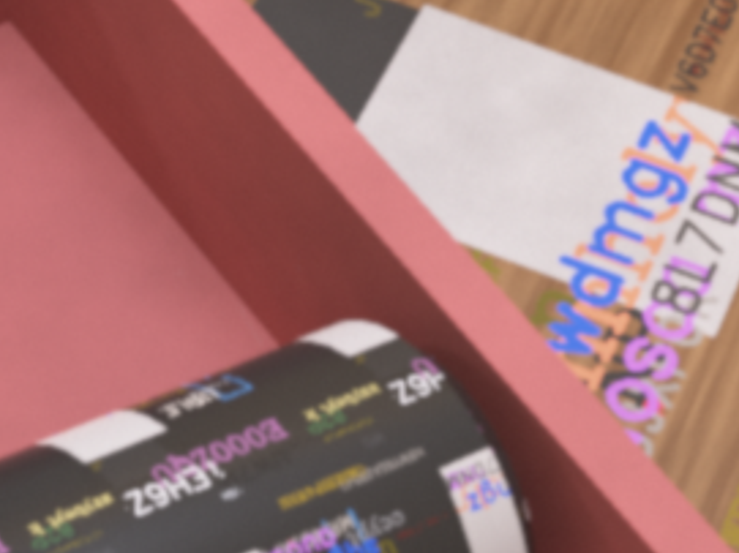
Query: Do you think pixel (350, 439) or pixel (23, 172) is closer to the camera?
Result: Pixel (350, 439)
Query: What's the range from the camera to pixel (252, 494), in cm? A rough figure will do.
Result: 46 centimetres
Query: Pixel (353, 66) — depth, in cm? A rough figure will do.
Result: 63 centimetres
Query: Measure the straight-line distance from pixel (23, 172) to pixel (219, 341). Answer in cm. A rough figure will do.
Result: 6 centimetres
